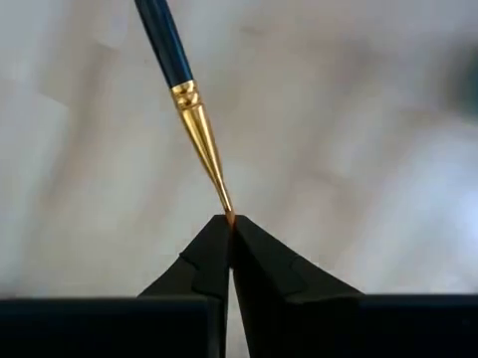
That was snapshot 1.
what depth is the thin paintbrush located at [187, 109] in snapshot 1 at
Around 0.095 metres.
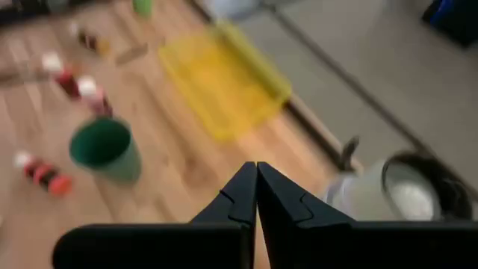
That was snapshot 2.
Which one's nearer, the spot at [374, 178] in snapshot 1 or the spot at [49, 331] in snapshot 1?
The spot at [49, 331] in snapshot 1.
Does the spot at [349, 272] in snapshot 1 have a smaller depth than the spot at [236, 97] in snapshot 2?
Yep.
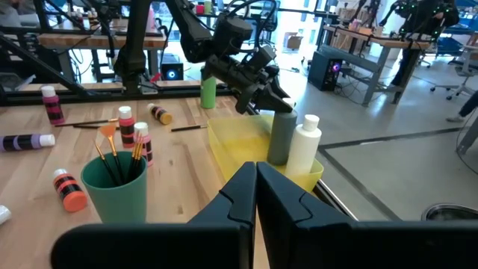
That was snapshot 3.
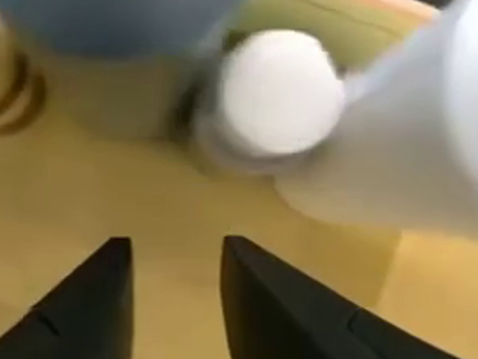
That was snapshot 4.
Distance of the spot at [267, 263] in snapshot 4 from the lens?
Around 0.094 metres.
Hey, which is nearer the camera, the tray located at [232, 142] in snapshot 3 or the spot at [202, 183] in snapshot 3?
The spot at [202, 183] in snapshot 3.
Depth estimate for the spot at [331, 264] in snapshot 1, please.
Around 0.265 metres.
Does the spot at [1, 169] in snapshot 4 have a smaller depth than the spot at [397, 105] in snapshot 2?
Yep.
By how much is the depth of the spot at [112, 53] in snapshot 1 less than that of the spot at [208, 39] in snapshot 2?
0.390 metres.
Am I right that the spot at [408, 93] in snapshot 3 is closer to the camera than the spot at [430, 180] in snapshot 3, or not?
Nope.
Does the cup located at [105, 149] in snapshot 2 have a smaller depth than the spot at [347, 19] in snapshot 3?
Yep.
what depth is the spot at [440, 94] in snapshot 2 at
Around 1.776 metres.
